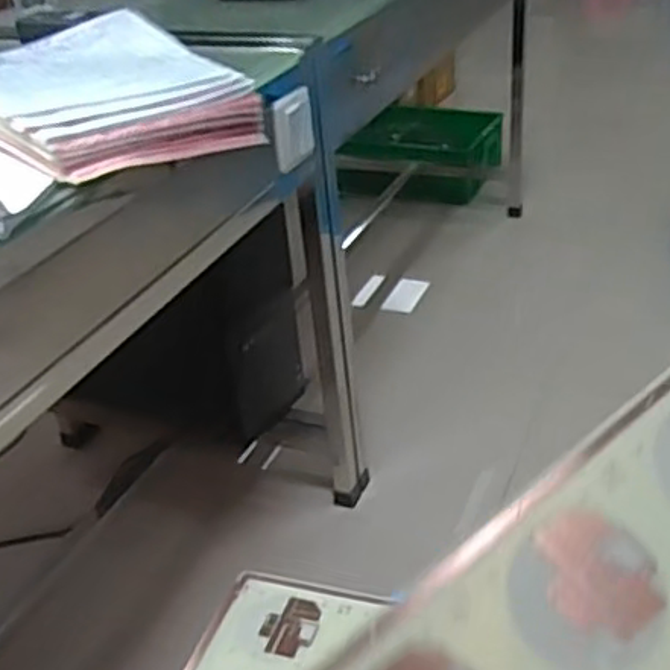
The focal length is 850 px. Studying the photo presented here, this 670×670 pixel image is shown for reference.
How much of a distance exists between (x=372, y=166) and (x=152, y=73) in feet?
4.631

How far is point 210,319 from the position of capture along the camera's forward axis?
1.323 metres

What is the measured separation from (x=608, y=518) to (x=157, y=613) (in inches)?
39.76

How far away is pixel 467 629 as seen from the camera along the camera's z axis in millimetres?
332

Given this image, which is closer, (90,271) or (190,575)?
(90,271)

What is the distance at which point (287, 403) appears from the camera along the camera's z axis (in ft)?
4.612

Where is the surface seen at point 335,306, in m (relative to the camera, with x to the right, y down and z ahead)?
(0.001, -0.041, 1.220)

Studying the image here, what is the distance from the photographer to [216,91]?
0.809 metres

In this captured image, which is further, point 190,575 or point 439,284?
point 439,284

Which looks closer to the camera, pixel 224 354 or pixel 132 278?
pixel 132 278

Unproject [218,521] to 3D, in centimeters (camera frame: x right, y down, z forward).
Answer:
(-18.4, 29.5, 134.6)

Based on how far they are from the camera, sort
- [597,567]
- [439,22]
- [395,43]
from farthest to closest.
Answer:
1. [439,22]
2. [395,43]
3. [597,567]

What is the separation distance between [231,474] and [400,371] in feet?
1.834

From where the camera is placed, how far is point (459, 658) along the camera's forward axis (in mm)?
328

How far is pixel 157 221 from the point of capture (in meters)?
0.798

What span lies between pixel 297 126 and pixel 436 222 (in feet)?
4.268

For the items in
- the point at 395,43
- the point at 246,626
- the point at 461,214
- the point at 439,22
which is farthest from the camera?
the point at 461,214

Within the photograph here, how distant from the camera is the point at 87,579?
4.019ft

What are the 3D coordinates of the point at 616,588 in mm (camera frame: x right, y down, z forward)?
(114, 103, 336)

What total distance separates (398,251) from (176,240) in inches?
57.56

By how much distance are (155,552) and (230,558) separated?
111 mm

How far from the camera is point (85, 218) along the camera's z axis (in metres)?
0.720

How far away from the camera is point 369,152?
7.263ft
